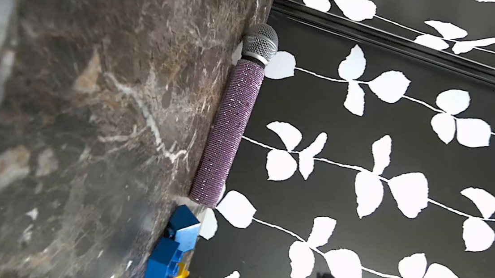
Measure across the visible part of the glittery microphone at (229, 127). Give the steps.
Physical span ≈ 23.4 cm
Edges: (202, 204), (266, 24)
Span in the image = √((266 − 202)² + (204 − 24)²) = 191 px
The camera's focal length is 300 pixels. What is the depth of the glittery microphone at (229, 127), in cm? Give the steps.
Depth = focal length × physical span / span in the image = 300 × 23.4 / 191 = 36.8 cm
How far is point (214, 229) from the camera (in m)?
0.75
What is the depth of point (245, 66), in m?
0.40
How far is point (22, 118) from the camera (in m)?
0.08
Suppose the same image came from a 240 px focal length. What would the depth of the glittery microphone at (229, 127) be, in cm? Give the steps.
Depth = focal length × physical span / span in the image = 240 × 23.4 / 191 = 29.4 cm
